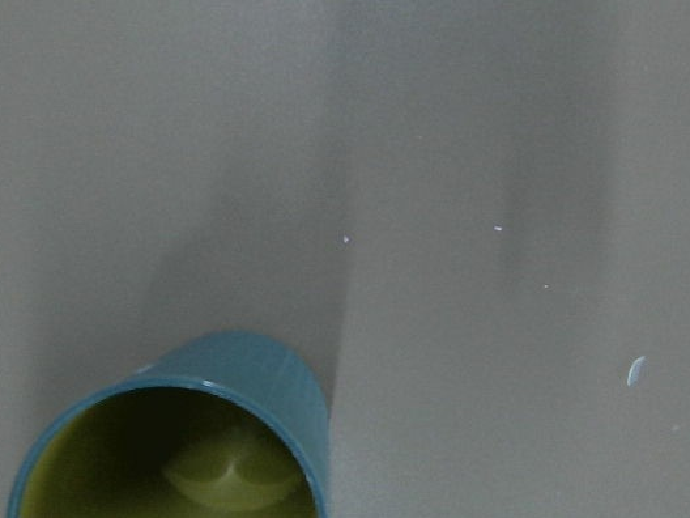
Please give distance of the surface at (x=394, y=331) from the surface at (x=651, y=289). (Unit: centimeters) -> Looks like 10.5 centimetres.
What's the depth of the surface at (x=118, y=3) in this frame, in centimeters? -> 24.5 centimetres from the camera.
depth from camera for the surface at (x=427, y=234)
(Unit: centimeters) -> Roughly 24.7 centimetres.
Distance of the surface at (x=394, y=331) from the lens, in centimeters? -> About 24.9 centimetres.
